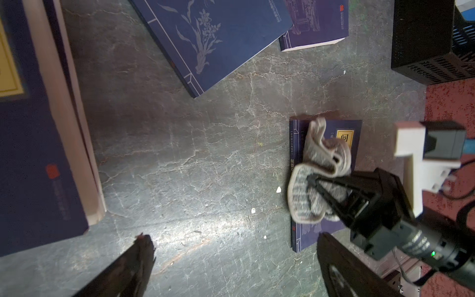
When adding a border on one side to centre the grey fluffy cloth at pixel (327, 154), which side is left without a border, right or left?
Left
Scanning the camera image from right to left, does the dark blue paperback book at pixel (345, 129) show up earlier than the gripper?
Yes
